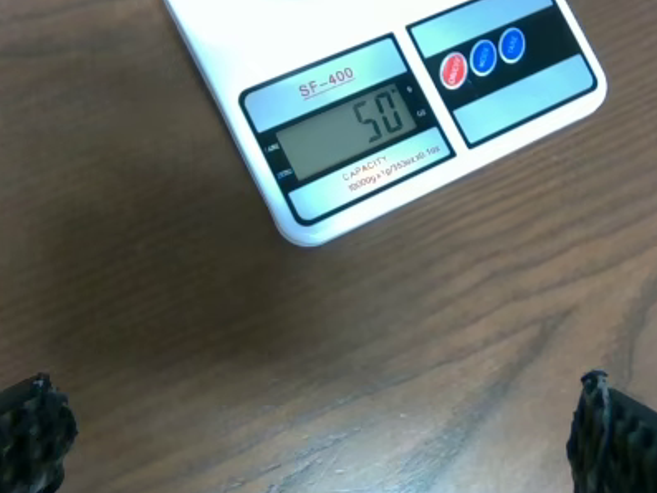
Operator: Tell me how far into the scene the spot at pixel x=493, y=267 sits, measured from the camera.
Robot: 8.4 in.
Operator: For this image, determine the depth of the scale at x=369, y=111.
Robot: 8.0 in.
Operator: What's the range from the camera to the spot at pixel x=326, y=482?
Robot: 7.4 in.
